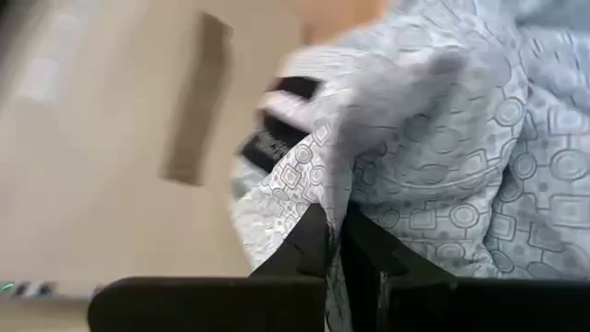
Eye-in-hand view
For this image, determine the depth of the shirt @ (x=343, y=188). (in cm)
Answer: ~9.4 cm.
What's the spatial distance between the spot at pixel (x=374, y=292) and the shirt @ (x=343, y=188), in cm?
Answer: ~3.7 cm.
How far is the spot at pixel (x=75, y=275) to the spot at pixel (x=559, y=222), in cm?
Answer: ~20.5 cm.
Depth estimate for the spot at pixel (x=328, y=257), please. (in cm)
Answer: ~7.5 cm.
